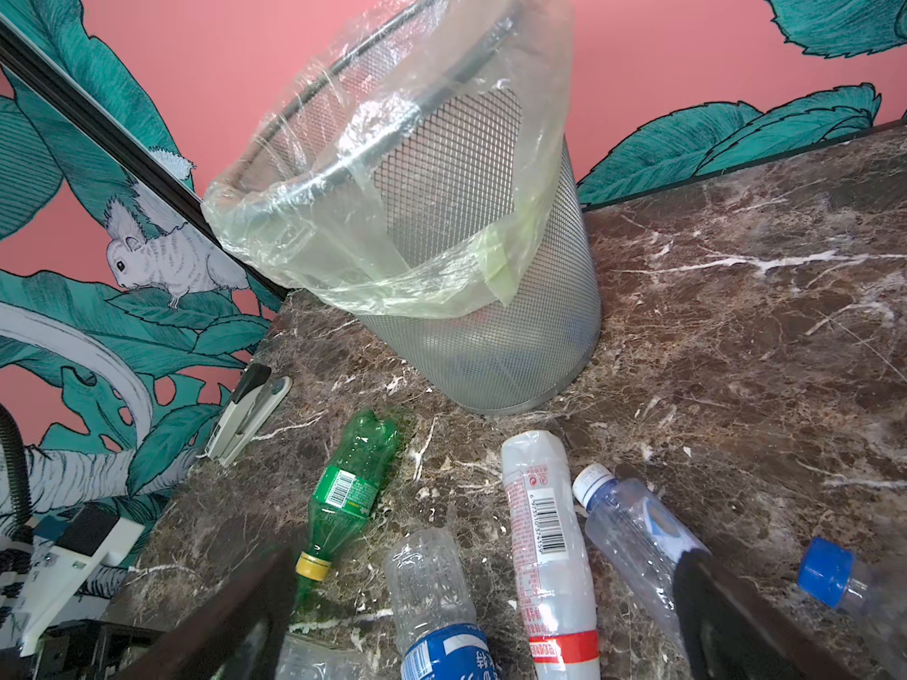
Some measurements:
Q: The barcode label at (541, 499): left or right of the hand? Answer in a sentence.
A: Relative to the end effector, the barcode label at (541, 499) falls on the right.
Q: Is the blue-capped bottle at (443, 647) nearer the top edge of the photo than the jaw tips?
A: No.
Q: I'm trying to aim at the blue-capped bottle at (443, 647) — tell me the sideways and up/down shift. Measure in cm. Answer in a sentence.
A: Lining the jaws up with the blue-capped bottle at (443, 647) requires a translation of 2.4cm to the left and 19.5cm down.
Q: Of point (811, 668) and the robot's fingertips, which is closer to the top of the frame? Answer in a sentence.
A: The robot's fingertips are nearer the top of the frame than point (811, 668).
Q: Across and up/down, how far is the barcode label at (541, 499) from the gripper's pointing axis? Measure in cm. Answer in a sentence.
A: To center the barcode label at (541, 499) on the tool axis, the gripper moves 4.7cm to the right and 13.1cm down.
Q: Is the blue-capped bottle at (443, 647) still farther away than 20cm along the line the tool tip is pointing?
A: no
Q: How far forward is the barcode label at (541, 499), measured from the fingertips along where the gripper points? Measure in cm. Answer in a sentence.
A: The approach-axis offset between the TCP and the barcode label at (541, 499) is 14.6cm.
